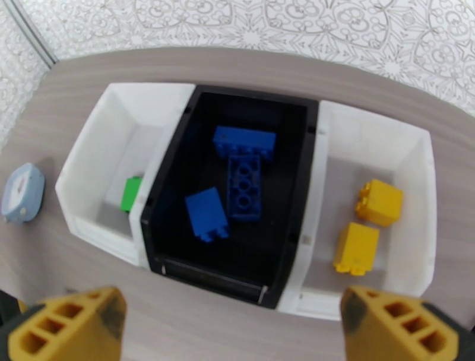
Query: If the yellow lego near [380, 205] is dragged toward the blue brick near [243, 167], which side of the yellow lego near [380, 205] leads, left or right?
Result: Left.
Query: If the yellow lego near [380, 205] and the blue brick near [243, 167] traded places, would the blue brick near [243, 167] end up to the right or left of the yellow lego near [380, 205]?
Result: Right.
